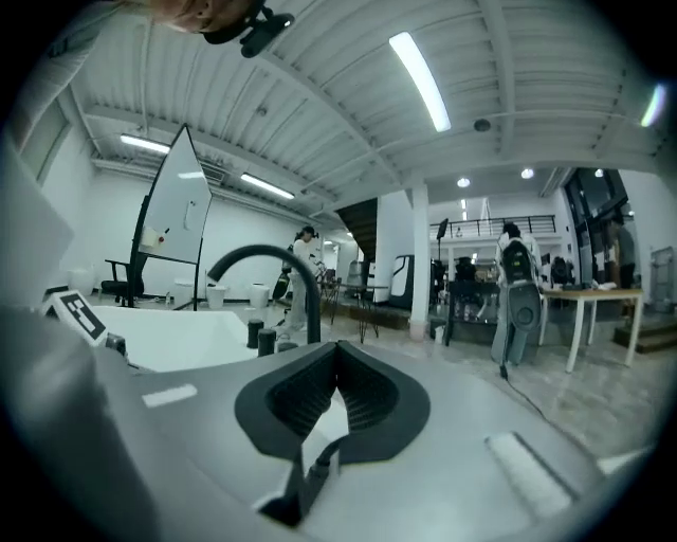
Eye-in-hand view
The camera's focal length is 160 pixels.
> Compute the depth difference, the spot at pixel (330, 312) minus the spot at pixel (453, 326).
Around 135 centimeters
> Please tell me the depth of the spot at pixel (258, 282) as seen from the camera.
Around 397 centimeters
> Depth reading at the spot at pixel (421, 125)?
Around 158 centimeters
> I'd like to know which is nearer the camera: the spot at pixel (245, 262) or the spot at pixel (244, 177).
The spot at pixel (244, 177)
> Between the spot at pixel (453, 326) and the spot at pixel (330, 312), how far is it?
Around 227 centimeters
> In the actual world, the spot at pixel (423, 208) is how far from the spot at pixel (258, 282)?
Around 410 centimeters
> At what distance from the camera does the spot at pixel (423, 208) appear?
Around 237 centimeters
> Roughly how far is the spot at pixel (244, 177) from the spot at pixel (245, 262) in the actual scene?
Around 207 centimeters
